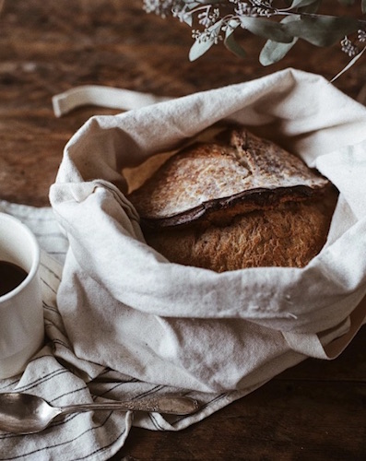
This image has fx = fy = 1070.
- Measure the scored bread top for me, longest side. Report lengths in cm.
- The longest side of the scored bread top is approximately 17.0 cm.
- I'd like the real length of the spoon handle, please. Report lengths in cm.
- The longest visible dimension of the spoon handle is 12.0 cm.
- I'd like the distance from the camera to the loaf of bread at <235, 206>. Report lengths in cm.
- Seen from the camera, the loaf of bread at <235, 206> lies at a depth of 93.9 cm.
